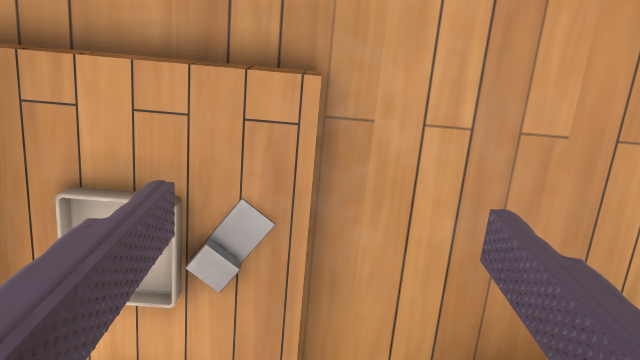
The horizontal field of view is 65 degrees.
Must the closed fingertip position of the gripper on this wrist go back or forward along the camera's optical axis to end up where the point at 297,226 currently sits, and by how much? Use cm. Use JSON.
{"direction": "forward", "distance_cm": 37.1}

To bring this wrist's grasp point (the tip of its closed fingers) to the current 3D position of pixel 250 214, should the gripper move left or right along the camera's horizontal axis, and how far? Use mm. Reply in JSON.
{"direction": "left", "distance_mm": 84}

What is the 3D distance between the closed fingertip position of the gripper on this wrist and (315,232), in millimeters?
441

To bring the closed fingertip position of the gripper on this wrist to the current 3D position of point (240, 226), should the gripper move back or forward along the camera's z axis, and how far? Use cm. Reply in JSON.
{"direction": "forward", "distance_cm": 36.7}

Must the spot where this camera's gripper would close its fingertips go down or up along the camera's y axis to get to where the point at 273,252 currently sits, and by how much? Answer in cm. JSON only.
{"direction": "down", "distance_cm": 6.8}

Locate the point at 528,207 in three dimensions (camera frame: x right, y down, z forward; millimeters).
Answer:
(266, 35, 637)

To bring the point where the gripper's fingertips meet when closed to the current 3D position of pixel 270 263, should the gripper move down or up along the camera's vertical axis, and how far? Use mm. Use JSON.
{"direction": "down", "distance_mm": 82}

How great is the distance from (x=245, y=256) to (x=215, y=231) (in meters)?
0.046

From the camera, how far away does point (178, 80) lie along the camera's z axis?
20.87 inches

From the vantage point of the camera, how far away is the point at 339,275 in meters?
0.663

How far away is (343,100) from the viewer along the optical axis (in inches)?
23.50

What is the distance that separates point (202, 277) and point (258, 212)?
97mm

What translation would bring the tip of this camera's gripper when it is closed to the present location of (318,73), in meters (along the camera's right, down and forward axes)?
(-0.006, -0.137, 0.352)

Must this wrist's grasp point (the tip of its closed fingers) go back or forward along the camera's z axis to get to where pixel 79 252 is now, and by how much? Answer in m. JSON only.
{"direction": "back", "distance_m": 0.073}

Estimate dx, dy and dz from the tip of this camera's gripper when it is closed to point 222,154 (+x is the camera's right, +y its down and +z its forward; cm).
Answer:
(-11.3, -4.6, 34.6)

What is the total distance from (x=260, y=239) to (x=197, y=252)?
72 mm

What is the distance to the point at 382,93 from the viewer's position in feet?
1.951

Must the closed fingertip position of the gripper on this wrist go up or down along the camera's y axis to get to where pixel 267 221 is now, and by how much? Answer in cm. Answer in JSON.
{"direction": "down", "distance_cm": 3.0}

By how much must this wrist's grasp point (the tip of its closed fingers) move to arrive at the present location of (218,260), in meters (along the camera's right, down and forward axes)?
(-0.119, 0.073, 0.354)

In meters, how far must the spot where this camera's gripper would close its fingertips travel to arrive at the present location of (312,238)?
0.444
